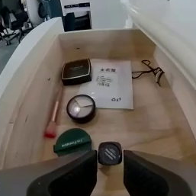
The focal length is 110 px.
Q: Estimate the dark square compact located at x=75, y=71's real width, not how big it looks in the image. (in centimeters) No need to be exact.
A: Approximately 6 cm.
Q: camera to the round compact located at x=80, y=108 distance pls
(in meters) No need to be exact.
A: Approximately 0.19 m.
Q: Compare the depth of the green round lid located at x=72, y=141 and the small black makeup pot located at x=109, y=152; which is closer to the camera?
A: The small black makeup pot.
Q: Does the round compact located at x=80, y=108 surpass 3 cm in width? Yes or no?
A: Yes.
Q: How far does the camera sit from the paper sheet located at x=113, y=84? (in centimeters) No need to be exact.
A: Approximately 24 cm.
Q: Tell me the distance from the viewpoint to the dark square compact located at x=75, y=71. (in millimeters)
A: Approximately 243 mm.
